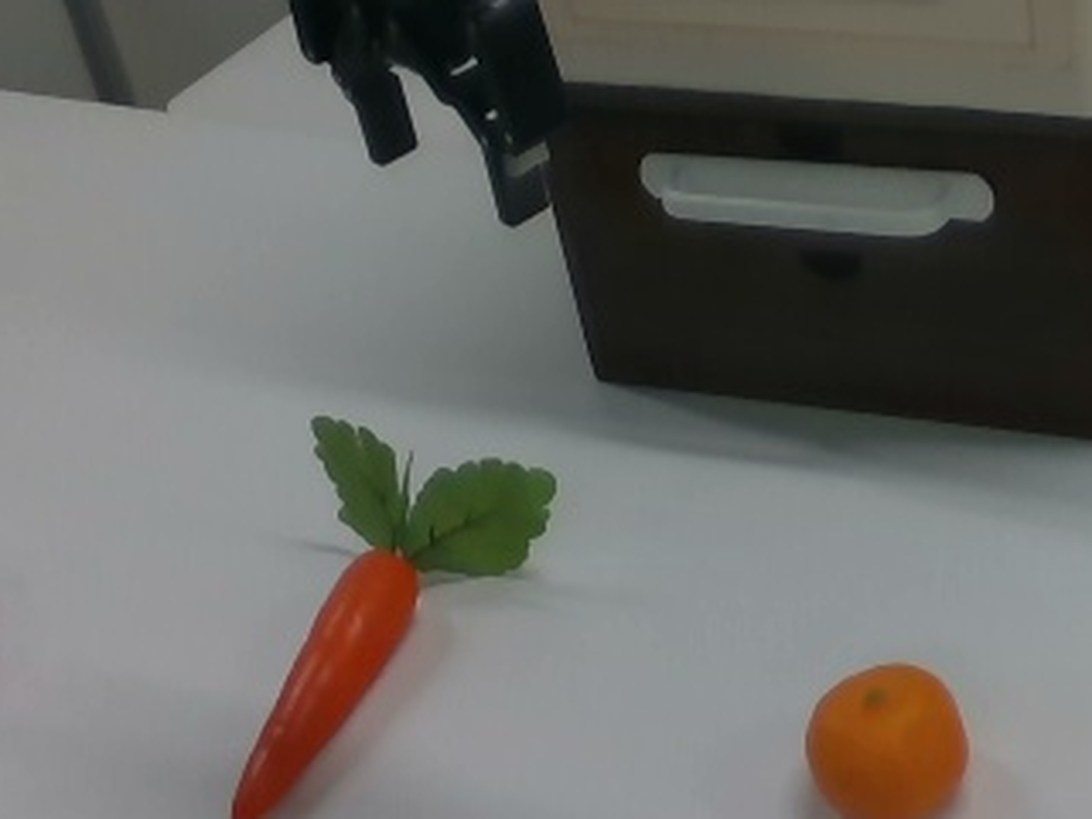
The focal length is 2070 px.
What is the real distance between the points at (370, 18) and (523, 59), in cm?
8.1
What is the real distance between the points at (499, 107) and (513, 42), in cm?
2.7
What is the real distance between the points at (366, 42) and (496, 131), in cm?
8.9
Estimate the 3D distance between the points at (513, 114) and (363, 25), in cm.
8.6
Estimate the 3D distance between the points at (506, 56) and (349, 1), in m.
0.083
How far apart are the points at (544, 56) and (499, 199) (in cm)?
7.0
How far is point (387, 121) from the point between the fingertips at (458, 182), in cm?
4.7
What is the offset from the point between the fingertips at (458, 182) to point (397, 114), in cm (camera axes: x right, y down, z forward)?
-3.1, -3.1, 1.9
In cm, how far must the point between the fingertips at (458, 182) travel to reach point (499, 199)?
5.0
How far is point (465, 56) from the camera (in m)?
0.833
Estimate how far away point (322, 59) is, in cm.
89.0
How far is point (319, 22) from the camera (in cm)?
88.0
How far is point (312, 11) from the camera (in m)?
0.876
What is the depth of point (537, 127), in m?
0.811
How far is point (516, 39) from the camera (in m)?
0.795
